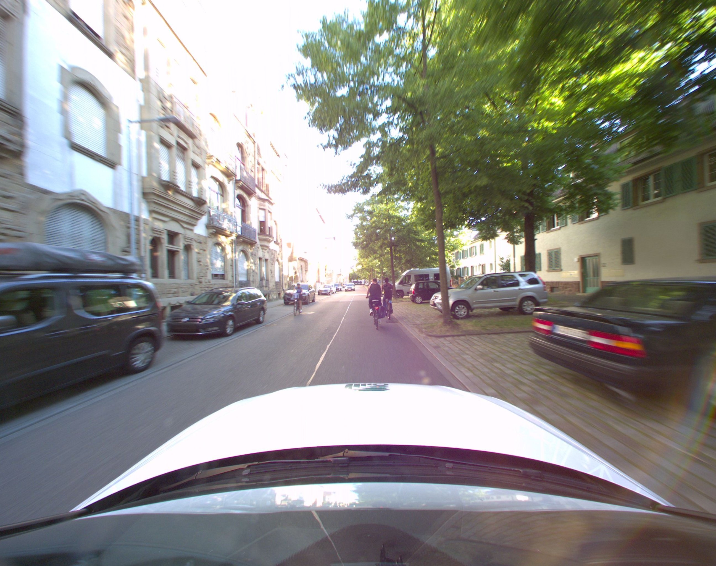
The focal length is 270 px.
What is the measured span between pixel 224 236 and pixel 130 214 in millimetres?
6466

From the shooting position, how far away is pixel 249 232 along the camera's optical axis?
60.4ft

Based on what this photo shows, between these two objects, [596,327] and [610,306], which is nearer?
[596,327]

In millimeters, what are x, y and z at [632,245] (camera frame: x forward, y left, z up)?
(13279, -13356, 1761)

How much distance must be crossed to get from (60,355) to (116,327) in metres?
0.89

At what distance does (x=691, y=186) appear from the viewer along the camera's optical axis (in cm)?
1087

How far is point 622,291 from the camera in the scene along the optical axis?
3647 millimetres

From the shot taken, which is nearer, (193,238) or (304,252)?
(193,238)

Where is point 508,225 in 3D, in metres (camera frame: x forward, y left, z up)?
(17.76, -9.66, 3.64)

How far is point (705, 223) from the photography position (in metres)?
10.4

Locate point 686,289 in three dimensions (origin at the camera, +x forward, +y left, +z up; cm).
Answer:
(303, -366, -9)

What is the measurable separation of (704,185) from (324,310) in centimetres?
1737

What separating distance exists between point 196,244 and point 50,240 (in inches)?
241

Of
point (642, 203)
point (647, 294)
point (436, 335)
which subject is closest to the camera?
point (647, 294)

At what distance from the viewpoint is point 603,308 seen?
11.6 ft

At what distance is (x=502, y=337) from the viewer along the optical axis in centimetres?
667

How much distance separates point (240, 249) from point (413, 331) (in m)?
14.3

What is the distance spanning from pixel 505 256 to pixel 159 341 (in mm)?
32637

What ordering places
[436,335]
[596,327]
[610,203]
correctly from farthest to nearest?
1. [610,203]
2. [436,335]
3. [596,327]

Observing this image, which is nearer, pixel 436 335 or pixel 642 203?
pixel 436 335

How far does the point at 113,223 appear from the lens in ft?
28.6

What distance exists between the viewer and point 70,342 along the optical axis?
3.78 metres

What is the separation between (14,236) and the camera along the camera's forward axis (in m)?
6.23
